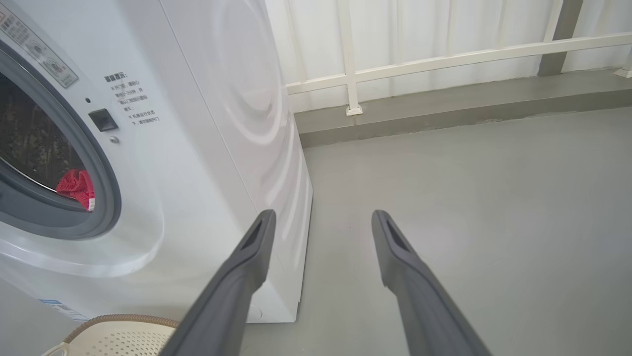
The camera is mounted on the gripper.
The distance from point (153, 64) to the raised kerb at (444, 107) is 43.1 inches.
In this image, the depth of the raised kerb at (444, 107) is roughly 39.8 inches.
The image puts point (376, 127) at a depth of 41.2 inches.
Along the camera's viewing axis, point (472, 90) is 42.5 inches out.
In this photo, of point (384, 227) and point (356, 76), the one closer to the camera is point (384, 227).
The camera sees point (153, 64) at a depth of 7.7 inches.
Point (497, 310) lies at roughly 17.9 inches from the camera.
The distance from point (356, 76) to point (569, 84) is 34.7 inches.
